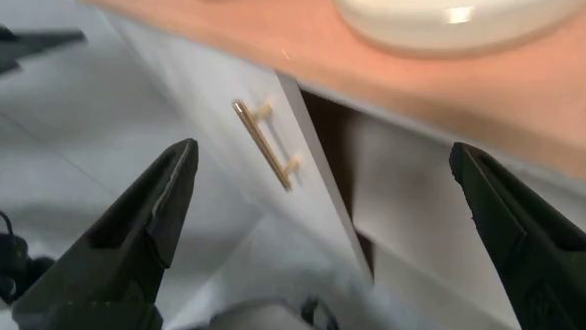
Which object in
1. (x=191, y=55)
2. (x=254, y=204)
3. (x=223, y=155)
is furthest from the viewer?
(x=254, y=204)

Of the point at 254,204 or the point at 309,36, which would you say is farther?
the point at 254,204

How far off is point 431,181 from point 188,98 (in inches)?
16.40

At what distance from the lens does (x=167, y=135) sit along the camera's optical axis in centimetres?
70.1

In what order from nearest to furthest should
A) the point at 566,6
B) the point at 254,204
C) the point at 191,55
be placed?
the point at 566,6 → the point at 191,55 → the point at 254,204

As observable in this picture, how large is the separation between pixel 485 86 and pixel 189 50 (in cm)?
30.9

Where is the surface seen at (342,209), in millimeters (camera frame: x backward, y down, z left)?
(-456, 61, -69)

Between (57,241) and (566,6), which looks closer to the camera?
(566,6)

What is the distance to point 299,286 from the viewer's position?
2.938ft

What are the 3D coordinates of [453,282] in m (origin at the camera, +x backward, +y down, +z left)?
(-0.422, 0.152, -0.208)

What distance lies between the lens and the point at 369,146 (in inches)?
22.81

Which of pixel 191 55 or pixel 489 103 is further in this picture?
pixel 191 55

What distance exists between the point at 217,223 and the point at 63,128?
0.463m

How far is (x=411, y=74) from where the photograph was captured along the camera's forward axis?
0.149 metres

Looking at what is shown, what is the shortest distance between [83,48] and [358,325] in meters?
0.801

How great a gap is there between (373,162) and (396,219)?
0.110 m

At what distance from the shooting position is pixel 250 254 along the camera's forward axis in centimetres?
100.0

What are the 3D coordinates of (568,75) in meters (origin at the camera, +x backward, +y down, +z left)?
(-0.125, -0.036, -0.109)

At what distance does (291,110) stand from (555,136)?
0.676 ft

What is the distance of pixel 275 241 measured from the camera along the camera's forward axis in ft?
3.245

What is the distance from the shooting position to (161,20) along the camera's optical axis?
0.272m

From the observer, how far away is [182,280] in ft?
3.100

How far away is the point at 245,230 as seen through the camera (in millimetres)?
1024
